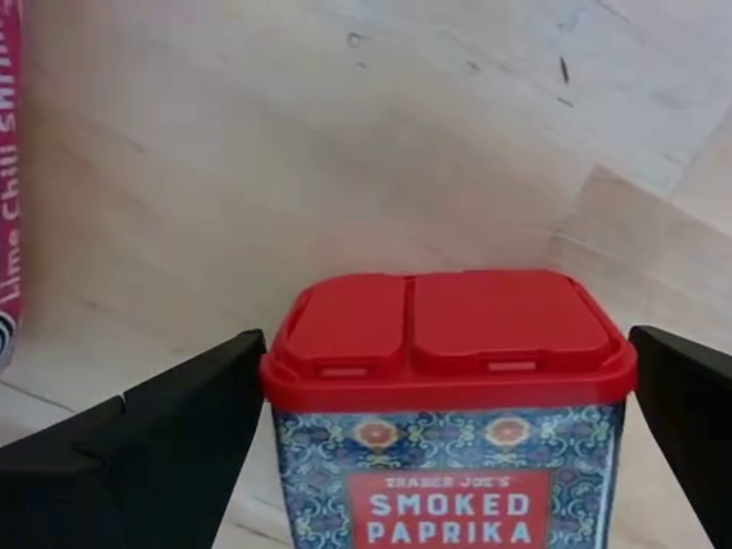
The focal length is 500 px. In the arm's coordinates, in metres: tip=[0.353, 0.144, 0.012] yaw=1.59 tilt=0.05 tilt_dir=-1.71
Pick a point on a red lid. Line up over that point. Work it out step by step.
Red lid: at (475, 340)
Where the gripper would land: (462, 355)
Gap right in the picture ~ 0.000 m
Gap up in the picture ~ 0.014 m
Picture right, in the arm's axes = (cos(yaw), sin(yaw)) = (cos(1.59), sin(1.59)) = (-0.019, 1.000)
Picture up, in the arm's axes = (-sin(yaw), cos(yaw)) = (-1.000, -0.019)
Move = gap right * picture right + gap up * picture up = 0.000 * (-0.019, 1.000) + 0.014 * (-1.000, -0.019) = (-0.014, 0.000) m
Target = tip + move = (0.353, 0.144) + (-0.014, 0.000) = (0.339, 0.144) m
Distance to move = sqrt((-0.014)**2 + 0.000**2) = 0.014 m
Lined up to begin with (within 0.02 m)? 0.014 < 0.02, so yes
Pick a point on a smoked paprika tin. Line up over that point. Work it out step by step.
Smoked paprika tin: at (449, 378)
Where the gripper would land: (462, 355)
Gap right in the picture ~ -0.004 m
Gap up in the picture ~ 0.010 m, after correcting for the viewing angle (in raw pixels, the point is below the landing spot)
Picture right, in the arm's axes = (cos(yaw), sin(yaw)) = (cos(1.59), sin(1.59)) = (-0.019, 1.000)
Picture up, in the arm's axes = (-sin(yaw), cos(yaw)) = (-1.000, -0.019)
Move = gap right * picture right + gap up * picture up = -0.004 * (-0.019, 1.000) + 0.010 * (-1.000, -0.019) = (-0.010, -0.004) m
Target = tip + move = (0.353, 0.144) + (-0.010, -0.004) = (0.343, 0.140) m
Distance to move = sqrt((-0.010)**2 + (-0.004)**2) = 0.011 m
Lined up to begin with (within 0.02 m)? 0.011 < 0.02, so yes
